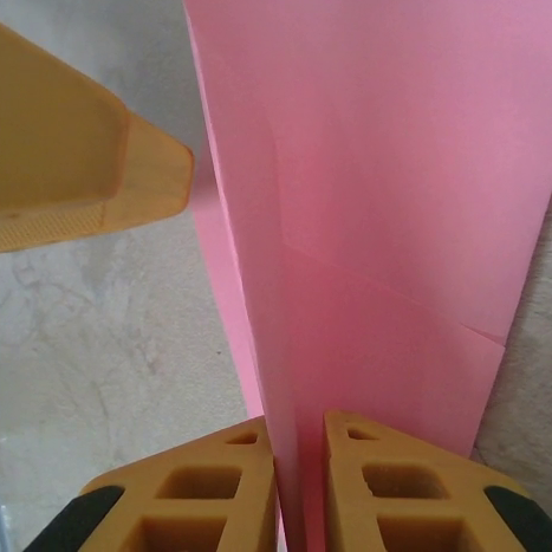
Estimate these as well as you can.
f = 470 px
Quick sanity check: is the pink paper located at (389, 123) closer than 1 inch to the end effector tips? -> nope
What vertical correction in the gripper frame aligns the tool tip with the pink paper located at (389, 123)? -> 5.6 cm up
